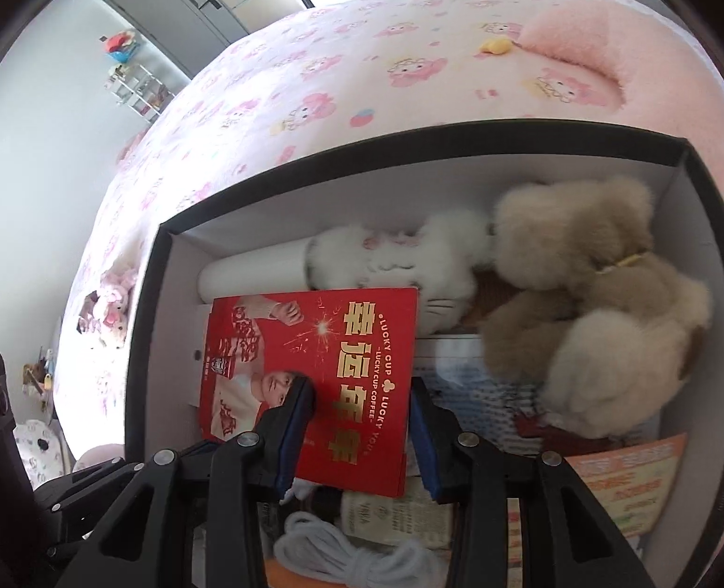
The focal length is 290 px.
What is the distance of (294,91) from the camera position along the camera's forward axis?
14.50 inches

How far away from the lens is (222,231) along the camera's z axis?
0.164 metres

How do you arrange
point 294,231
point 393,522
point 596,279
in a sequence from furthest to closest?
point 294,231 → point 393,522 → point 596,279

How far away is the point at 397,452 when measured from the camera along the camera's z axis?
0.330 feet

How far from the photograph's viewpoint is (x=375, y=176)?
11.8 centimetres

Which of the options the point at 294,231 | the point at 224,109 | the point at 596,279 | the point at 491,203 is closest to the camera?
the point at 596,279

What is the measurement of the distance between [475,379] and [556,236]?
0.071 m

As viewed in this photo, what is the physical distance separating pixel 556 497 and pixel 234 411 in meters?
0.154

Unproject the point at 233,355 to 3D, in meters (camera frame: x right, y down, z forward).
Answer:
(-0.073, 0.034, 0.152)

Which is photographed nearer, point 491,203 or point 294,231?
point 491,203

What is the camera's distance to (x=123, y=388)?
0.944 feet

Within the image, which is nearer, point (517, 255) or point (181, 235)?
point (517, 255)

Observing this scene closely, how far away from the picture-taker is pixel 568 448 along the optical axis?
90mm

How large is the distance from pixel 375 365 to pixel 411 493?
58mm

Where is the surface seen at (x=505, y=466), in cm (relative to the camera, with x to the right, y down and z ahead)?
(4.2, 5.0, 6.6)

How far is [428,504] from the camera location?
3.64 inches

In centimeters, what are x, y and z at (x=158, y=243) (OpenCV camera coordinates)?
(-13.5, -3.5, 15.7)

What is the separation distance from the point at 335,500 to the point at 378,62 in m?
0.479

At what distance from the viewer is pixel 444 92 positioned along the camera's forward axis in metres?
0.244

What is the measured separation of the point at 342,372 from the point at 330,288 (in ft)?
0.136

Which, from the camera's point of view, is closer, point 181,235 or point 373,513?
point 373,513

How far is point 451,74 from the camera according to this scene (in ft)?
0.832

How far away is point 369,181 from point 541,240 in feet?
0.247
